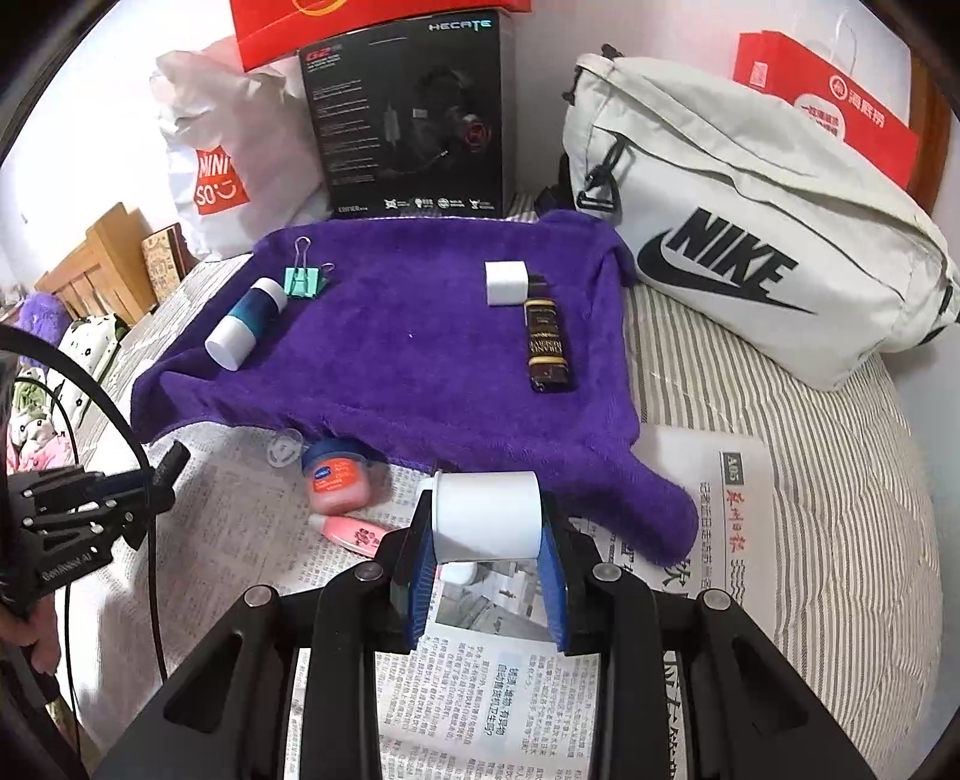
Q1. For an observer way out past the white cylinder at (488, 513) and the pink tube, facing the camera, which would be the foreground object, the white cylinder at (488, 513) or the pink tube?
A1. The pink tube

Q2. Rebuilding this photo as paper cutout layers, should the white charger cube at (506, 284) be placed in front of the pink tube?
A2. No

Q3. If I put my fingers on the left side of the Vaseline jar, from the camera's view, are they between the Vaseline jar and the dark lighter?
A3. No

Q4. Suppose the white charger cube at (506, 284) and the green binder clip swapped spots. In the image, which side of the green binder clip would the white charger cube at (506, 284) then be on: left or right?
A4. Left

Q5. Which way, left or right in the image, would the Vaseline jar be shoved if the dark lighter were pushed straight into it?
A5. Left

